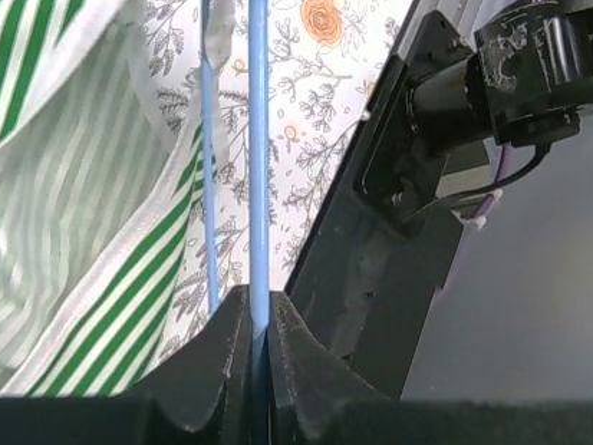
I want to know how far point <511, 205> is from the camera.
53.3cm
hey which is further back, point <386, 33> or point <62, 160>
point <386, 33>
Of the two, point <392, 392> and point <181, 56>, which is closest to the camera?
point <181, 56>
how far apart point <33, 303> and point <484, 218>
37.2cm
